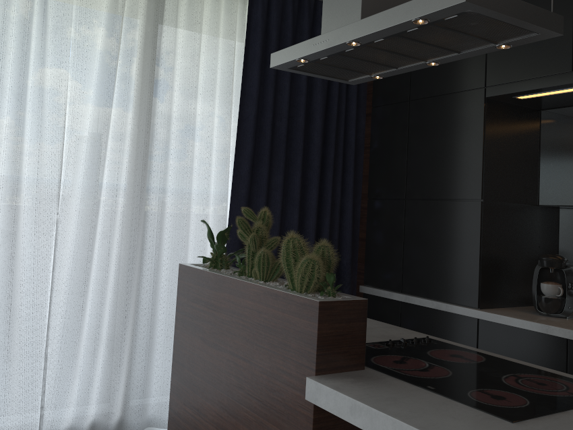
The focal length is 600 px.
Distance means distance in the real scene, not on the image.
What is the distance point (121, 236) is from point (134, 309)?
0.40 meters

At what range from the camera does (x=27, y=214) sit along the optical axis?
9.63 feet

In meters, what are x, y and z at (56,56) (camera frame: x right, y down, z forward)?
(-1.15, -0.79, 2.94)

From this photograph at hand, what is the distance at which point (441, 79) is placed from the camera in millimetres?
3358

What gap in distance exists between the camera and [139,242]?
3.18 meters

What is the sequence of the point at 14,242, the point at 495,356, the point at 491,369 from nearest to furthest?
the point at 491,369 → the point at 495,356 → the point at 14,242

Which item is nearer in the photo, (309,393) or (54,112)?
(309,393)

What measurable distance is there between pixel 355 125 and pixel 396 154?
0.37m

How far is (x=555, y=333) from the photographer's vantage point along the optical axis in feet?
8.84

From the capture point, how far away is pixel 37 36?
290 cm

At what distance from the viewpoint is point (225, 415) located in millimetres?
2129

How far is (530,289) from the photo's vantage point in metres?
3.32

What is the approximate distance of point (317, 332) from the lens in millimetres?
1687

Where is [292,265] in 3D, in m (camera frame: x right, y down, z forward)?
(0.02, 0.16, 1.85)

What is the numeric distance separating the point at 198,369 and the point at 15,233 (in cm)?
119

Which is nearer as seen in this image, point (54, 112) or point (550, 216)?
point (54, 112)

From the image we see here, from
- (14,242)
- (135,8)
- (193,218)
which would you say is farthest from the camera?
(193,218)

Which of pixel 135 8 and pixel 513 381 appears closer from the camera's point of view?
pixel 513 381

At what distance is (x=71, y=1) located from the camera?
297cm

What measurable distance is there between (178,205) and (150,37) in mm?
930

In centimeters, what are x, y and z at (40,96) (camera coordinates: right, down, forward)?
(-120, -58, 289)

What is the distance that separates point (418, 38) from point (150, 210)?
1.78 meters

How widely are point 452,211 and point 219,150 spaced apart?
1.36 meters
